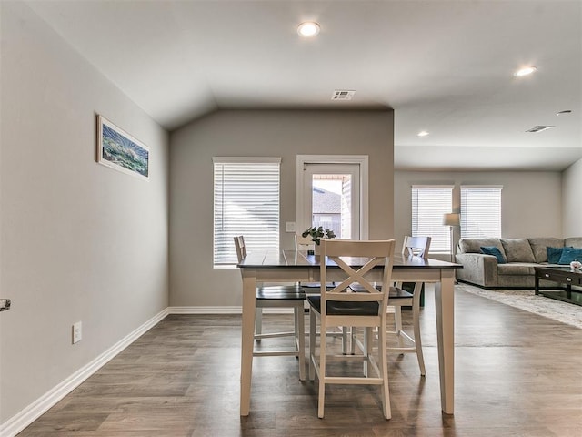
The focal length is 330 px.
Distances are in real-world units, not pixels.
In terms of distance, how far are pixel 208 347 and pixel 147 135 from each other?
2.27m

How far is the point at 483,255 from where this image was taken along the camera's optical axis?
6156 millimetres

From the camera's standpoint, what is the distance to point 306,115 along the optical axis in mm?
4215

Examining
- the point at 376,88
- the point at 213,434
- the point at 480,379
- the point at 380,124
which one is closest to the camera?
the point at 213,434

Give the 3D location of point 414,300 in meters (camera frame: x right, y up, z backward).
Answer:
(0.95, -0.63, -2.53)

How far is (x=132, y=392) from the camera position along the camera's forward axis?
7.13ft

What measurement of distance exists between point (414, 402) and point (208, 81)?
3.26 meters

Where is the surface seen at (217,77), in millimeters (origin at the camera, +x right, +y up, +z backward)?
(-724, 1390, -3258)

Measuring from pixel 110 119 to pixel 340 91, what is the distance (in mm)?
2282

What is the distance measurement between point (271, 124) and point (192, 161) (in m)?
1.12

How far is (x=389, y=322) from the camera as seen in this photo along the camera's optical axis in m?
3.86

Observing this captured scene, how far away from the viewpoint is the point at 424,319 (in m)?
4.02

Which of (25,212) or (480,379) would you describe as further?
(480,379)

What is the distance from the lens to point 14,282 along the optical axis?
1.74 m

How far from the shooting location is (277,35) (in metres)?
2.54

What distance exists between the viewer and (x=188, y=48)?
269cm

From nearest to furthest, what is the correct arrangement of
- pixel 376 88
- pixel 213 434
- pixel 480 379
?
pixel 213 434
pixel 480 379
pixel 376 88

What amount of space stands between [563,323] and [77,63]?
5.37m

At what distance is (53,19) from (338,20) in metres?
1.82

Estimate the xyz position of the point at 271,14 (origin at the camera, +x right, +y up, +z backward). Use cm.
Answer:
(-14, 142, -228)

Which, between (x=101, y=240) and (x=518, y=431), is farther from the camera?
(x=101, y=240)

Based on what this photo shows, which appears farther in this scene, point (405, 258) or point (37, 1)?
point (405, 258)

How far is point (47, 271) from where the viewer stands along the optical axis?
1990mm
